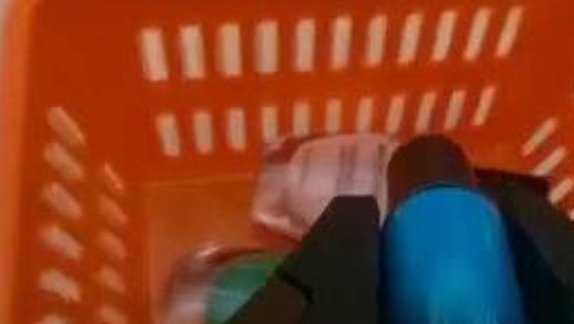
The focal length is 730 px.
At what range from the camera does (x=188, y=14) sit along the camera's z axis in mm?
133

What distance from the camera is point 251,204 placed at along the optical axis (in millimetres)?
166

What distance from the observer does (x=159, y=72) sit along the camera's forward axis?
145 mm

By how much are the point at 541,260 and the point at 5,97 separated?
0.271 ft

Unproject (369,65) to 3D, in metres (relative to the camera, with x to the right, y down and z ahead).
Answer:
(0.017, -0.020, 0.147)

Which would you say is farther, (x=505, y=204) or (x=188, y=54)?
(x=188, y=54)

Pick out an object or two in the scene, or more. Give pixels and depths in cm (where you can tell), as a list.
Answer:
- green bottle (235, 287)
- blue nail polish bottle (445, 305): 7.5 cm
- orange mesh basket (83, 126)
- pale pink bottle (318, 175): 15.4 cm

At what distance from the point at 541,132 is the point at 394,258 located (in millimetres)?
88

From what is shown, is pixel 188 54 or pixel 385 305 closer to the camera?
pixel 385 305

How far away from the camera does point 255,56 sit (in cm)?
14.3

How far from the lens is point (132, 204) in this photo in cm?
16.2

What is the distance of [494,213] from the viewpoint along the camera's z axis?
9.0cm

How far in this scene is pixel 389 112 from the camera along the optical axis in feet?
0.53

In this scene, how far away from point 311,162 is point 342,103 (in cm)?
1.4

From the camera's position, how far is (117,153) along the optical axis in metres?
0.15

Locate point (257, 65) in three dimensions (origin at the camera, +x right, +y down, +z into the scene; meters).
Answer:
(-0.005, -0.019, 0.145)

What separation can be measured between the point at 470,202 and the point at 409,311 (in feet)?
0.07

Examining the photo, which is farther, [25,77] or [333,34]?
[333,34]
